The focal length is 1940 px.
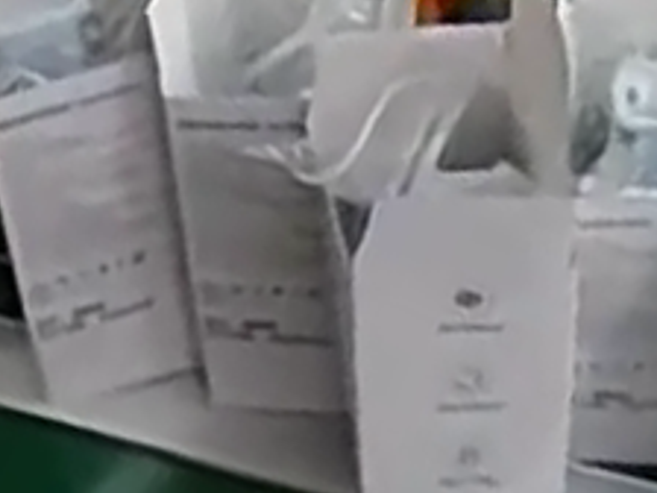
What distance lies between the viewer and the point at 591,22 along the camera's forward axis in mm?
631

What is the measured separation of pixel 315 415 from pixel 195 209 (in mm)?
109

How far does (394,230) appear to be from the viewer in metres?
0.594

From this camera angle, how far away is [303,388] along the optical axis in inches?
29.49

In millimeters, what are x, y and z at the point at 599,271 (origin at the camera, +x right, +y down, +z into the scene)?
(89, 8, 646)

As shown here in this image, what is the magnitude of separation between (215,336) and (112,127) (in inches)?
3.91

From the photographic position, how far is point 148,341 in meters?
0.767

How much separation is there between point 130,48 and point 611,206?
6.99 inches

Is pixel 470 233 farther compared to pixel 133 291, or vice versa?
pixel 133 291

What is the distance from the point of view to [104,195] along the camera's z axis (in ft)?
2.325

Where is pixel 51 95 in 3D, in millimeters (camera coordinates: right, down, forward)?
(-97, -53, 675)

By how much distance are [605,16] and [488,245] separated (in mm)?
93

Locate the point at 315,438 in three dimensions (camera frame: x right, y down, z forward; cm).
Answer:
(-0.5, 7.6, 77.1)

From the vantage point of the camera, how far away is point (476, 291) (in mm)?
603

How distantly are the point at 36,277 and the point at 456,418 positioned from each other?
0.173m

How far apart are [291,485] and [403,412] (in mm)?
152

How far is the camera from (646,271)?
2.150 ft

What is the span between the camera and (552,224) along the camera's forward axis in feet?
1.903

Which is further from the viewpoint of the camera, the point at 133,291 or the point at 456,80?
the point at 133,291

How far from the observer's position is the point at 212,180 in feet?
2.247
